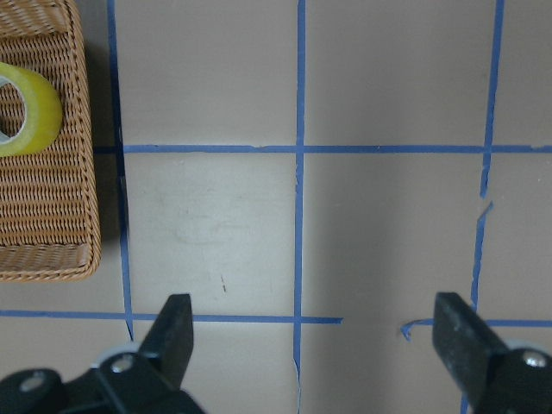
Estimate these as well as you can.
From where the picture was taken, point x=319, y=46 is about 497mm away.
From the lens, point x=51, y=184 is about 530mm away.
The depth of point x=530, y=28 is 483mm.
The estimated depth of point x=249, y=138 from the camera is 521mm.
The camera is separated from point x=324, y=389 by 580mm.
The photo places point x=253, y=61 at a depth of 504mm.
